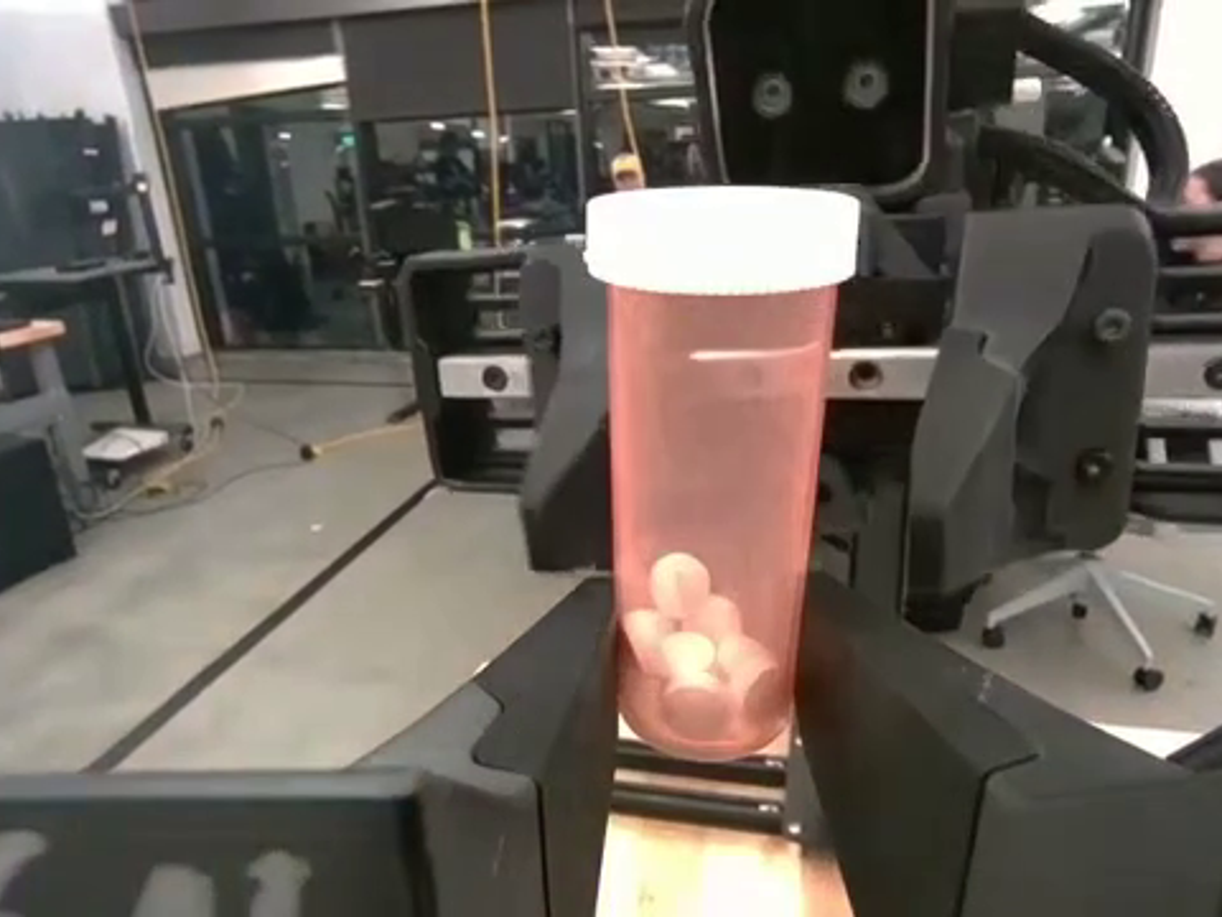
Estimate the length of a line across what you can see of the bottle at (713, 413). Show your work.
Actual size ≈ 6.5 cm
Endpoints: (696, 758), (725, 188)
Size in pixels = √((725 − 696)² + (758 − 188)²) = 571 px
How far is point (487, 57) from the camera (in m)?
4.27
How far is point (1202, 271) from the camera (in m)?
0.14
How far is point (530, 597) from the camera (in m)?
2.84
